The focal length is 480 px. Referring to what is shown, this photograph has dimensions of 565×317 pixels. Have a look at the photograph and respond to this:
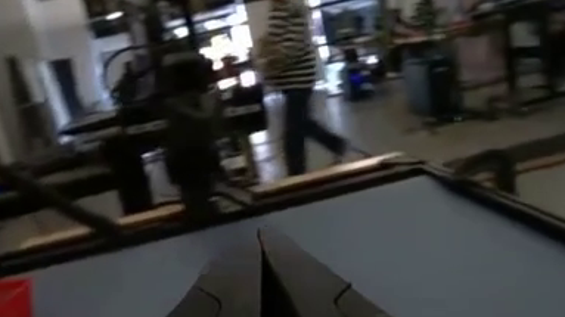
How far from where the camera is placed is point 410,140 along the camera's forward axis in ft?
13.355

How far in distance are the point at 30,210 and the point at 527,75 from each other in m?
4.557

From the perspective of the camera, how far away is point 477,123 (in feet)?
14.014

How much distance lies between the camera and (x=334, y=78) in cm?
522.7

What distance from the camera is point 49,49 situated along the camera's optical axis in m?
4.299

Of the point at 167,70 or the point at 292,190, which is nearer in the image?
the point at 167,70

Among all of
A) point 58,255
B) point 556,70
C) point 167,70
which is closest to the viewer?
point 167,70

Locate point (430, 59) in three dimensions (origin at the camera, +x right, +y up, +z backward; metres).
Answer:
(1.278, 0.871, -4.480)

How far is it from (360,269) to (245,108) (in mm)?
242

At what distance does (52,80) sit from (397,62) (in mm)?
3484

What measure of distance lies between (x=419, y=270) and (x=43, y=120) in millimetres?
4466

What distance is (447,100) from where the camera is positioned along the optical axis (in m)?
4.532

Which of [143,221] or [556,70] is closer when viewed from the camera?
[143,221]

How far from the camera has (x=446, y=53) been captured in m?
4.584

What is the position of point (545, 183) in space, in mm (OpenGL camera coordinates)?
(1411, -139, -2830)

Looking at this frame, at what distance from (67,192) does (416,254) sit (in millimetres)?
831

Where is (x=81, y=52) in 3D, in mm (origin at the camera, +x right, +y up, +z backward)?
(-1942, 1030, -4432)

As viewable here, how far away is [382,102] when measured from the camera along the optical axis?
17.946ft

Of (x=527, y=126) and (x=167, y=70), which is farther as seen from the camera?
(x=527, y=126)

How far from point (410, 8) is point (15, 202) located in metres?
4.876

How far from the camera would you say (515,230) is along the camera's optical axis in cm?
57.0

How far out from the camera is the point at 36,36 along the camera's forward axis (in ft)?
13.930

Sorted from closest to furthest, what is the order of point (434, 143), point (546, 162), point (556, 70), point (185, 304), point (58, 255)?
1. point (185, 304)
2. point (58, 255)
3. point (546, 162)
4. point (434, 143)
5. point (556, 70)
